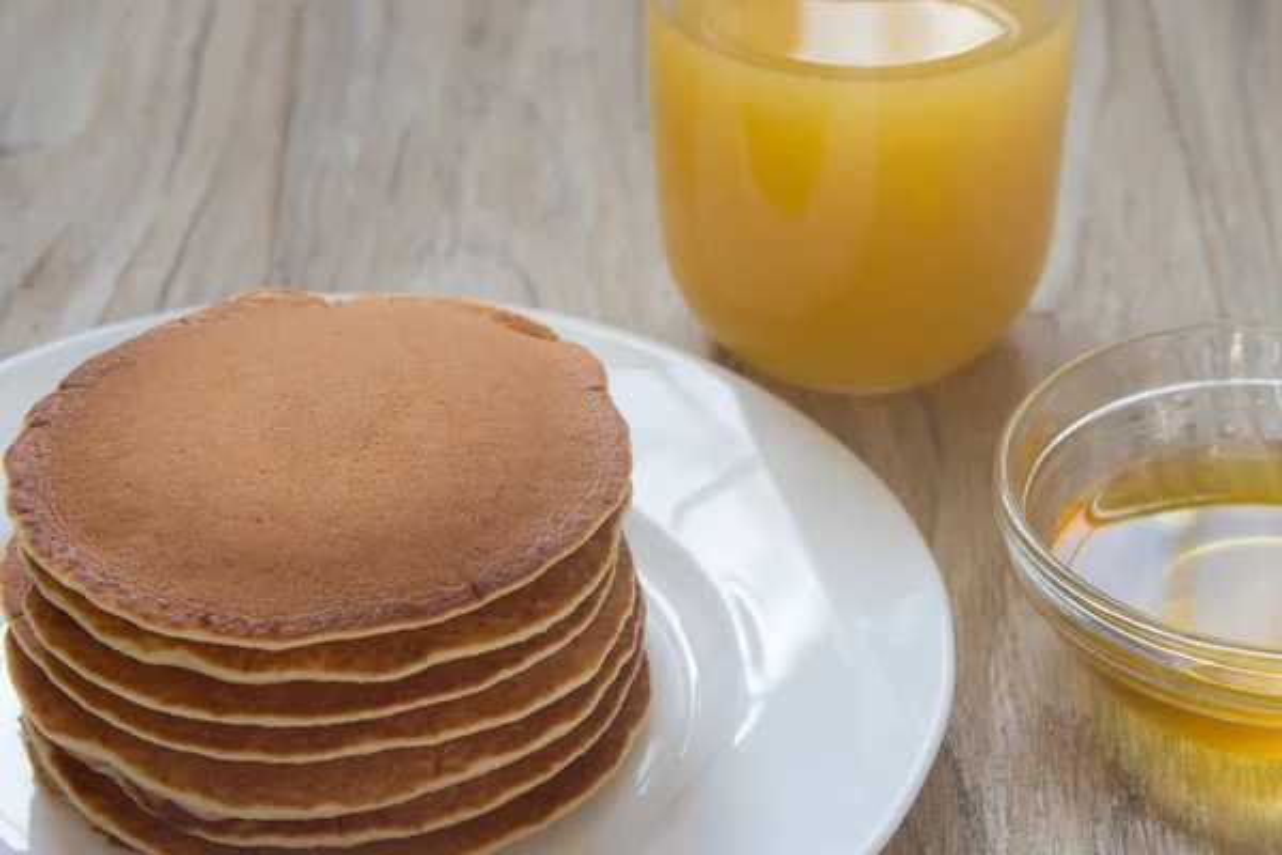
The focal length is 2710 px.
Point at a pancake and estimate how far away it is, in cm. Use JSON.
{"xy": [300, 776], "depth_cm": 49.2}
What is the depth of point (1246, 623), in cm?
54.0
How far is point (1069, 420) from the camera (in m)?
0.591
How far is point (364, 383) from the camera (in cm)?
53.2
